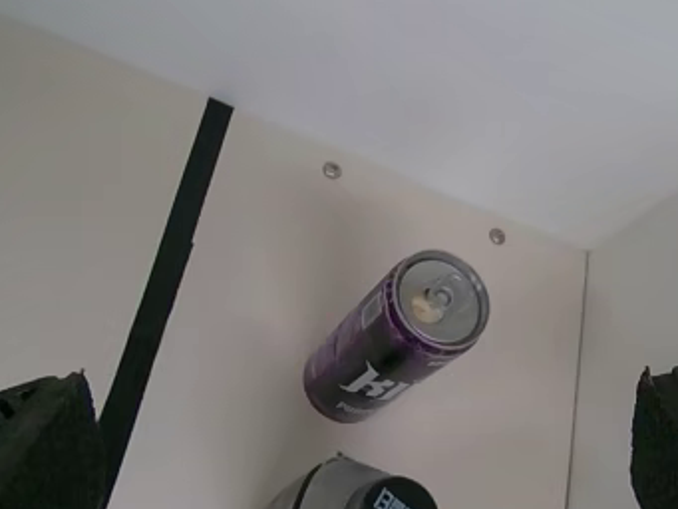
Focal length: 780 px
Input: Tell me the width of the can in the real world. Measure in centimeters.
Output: About 5.3 cm.
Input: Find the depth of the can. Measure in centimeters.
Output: It's 39.5 cm away.
